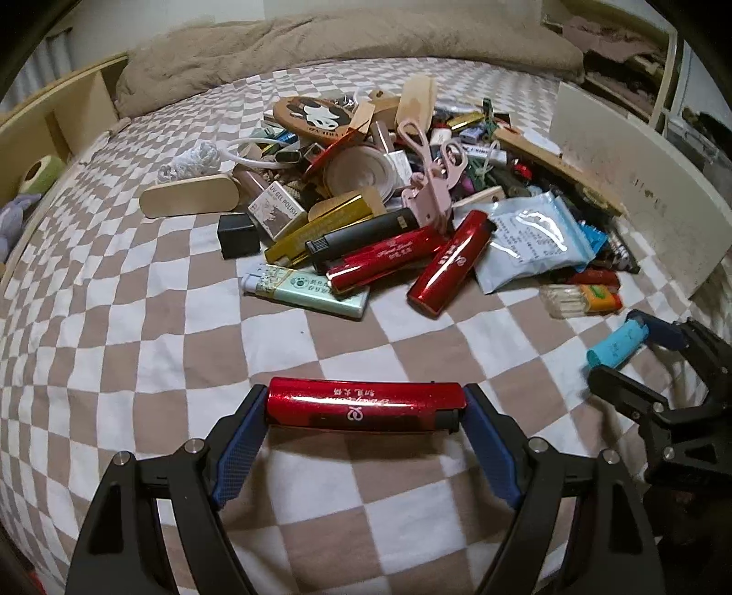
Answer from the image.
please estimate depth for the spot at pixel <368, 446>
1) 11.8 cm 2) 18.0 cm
1)
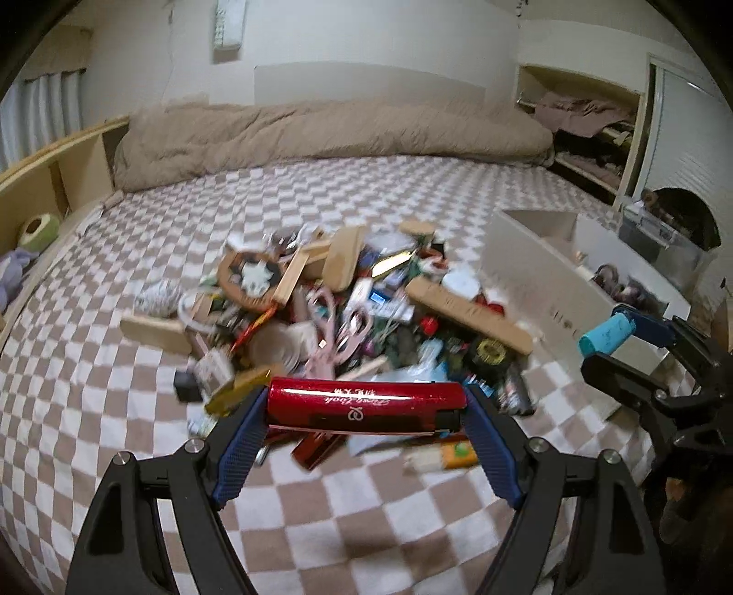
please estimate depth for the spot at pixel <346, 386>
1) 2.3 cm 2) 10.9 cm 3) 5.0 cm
2)
